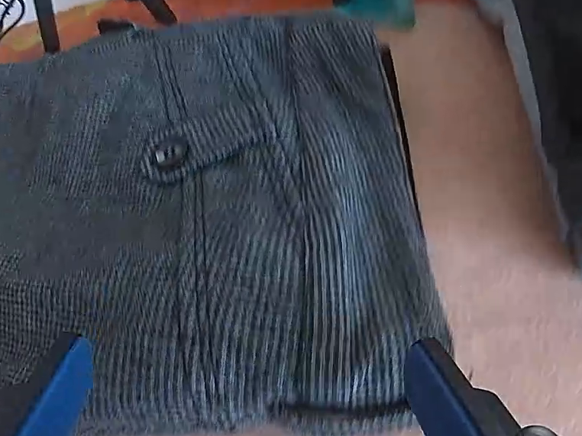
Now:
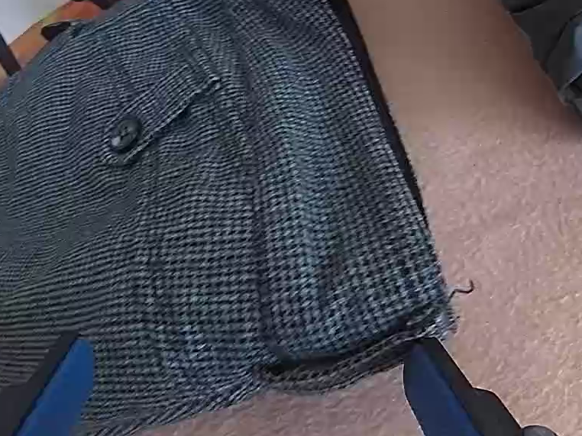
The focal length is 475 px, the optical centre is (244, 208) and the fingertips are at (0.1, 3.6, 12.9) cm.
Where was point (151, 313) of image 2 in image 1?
[189, 334]
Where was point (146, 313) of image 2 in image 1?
[183, 333]
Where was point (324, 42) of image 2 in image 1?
[379, 128]
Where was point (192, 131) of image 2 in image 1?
[241, 173]
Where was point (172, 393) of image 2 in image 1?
[186, 410]
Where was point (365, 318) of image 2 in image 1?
[384, 385]
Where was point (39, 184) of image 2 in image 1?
[63, 172]
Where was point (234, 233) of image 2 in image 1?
[283, 283]
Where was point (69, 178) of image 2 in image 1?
[99, 177]
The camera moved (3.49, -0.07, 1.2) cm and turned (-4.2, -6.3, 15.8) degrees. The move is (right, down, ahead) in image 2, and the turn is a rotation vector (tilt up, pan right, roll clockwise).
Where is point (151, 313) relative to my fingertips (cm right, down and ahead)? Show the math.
Match in image 1: (189, 334)
Lens distortion: small
Corrected for the turn = (189, 334) rotated by (4.2, 6.3, -15.8) degrees = (272, 300)
Shift in x = 272 - 151 = 121 px
Pixels from centre = 272 - 244 = 28 px
Depth = (focal length × move right - pixels from centre × move ahead) / shift = (475 × 3.49 - 28 × 1.2) / 121 = (1657.75 - 33.6) / 121 = 1624.15 / 121 = 13.4 cm
Right of the camera = (x - centre x) × depth / focal length = (151 - 244) × 13.4 / 475 = -2.6 cm
Down from the camera = (y - centre y) × depth / focal length = (313 - 208) × 13.4 / 475 = 3.0 cm
Offset = (right, down, depth) - fingertips = (-2.6, 3.0, 13.4) - (0.1, 3.6, 12.9) = (-2.7, -0.6, 0.5) cm
Between the fingers? maybe
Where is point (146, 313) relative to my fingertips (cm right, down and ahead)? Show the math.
Match in image 1: (183, 333)
Lens distortion: small
Corrected for the turn = (183, 333) rotated by (4.2, 6.3, -15.8) degrees = (266, 301)
Shift in x = 266 - 146 = 120 px
Pixels from centre = 266 - 244 = 22 px
Depth = (focal length × move right - pixels from centre × move ahead) / shift = (475 × 3.49 - 22 × 1.2) / 120 = (1657.75 - 26.4) / 120 = 1631.35 / 120 = 13.6 cm
Right of the camera = (x - centre x) × depth / focal length = (146 - 244) × 13.6 / 475 = -2.8 cm
Down from the camera = (y - centre y) × depth / focal length = (313 - 208) × 13.6 / 475 = 3.0 cm
Offset = (right, down, depth) - fingertips = (-2.8, 3.0, 13.6) - (0.1, 3.6, 12.9) = (-2.9, -0.6, 0.7) cm
Between the fingers? maybe
